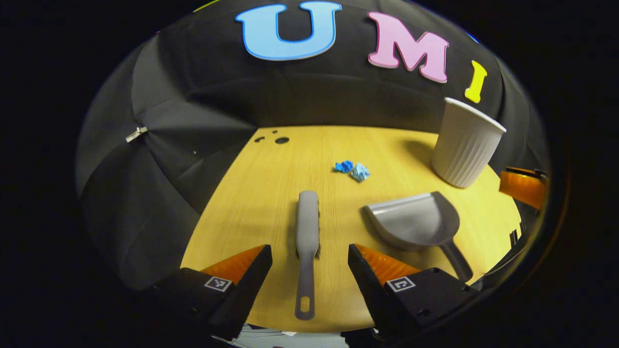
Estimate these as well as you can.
Given the wooden counter at (x=251, y=202) and the broom at (x=307, y=235), return the one closer to the camera. Use a full sentence.
Of the broom at (x=307, y=235) and the wooden counter at (x=251, y=202), the one nearer the lens is the broom.

From the broom at (x=307, y=235), how far is the wooden counter at (x=251, y=202)? Use a full sentence.
The broom at (x=307, y=235) and the wooden counter at (x=251, y=202) sit about 7.3 inches from each other.

How far does the camera sit from the surface at (x=307, y=186)? Use a full sentence.
From where the picture was taken, the surface at (x=307, y=186) is about 15.4 inches away.

